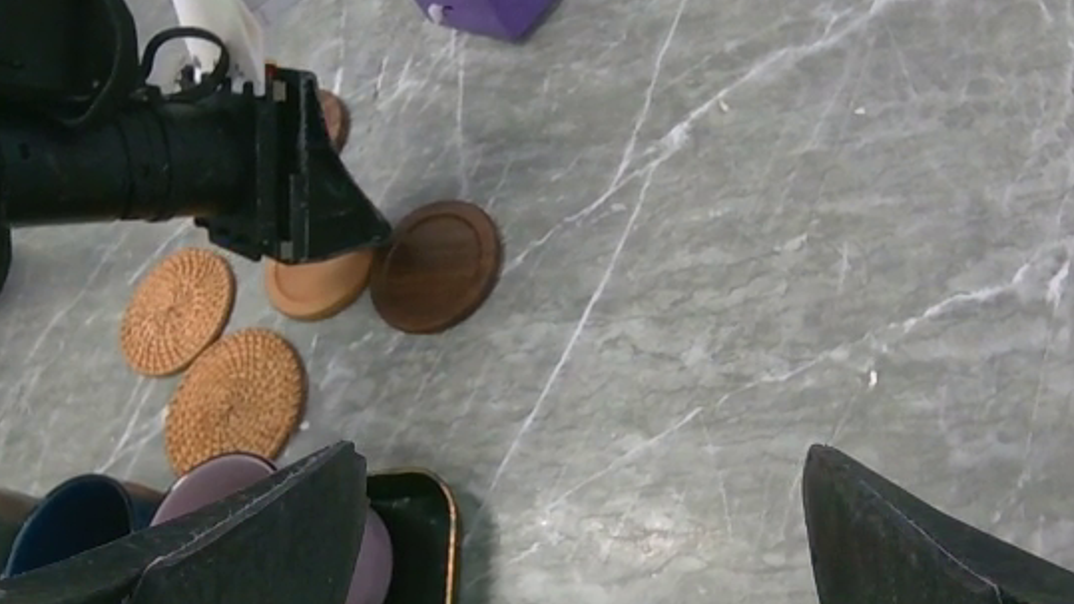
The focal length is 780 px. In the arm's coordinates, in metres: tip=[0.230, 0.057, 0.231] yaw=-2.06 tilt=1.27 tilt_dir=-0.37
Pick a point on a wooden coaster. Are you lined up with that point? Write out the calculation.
Wooden coaster: at (240, 401)
Spot straight below the gripper: (792, 581)
Error right in the picture ≈ -0.335 m
Error up in the picture ≈ 0.119 m
Picture right, in the arm's axes = (cos(yaw), sin(yaw)) = (cos(-2.06), sin(-2.06)) = (-0.470, -0.883)
Picture up, in the arm's axes = (-sin(yaw), cos(yaw)) = (0.883, -0.470)
Move = error right × picture right + error up × picture up = -0.335 × (-0.470, -0.883) + 0.119 × (0.883, -0.470) = (0.263, 0.240) m
New position = tip + move = (0.230, 0.057) + (0.263, 0.240) = (0.493, 0.297) m
Distance to move = √(0.263² + 0.240²) = 0.356 m
Lined up (within 0.02 m)? 0.356 ≥ 0.02, so no
